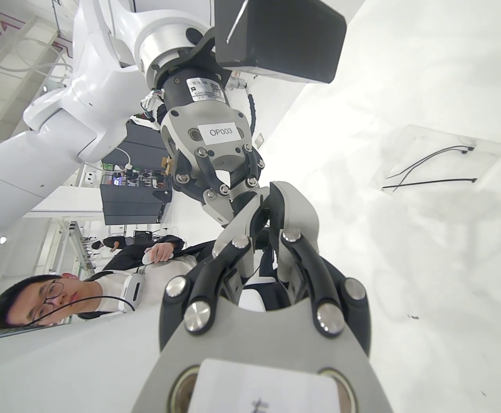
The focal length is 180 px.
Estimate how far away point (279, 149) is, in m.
0.471
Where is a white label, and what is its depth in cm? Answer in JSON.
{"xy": [235, 387], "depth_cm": 4.3}
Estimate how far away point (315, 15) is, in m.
0.080
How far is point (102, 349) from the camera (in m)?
0.259
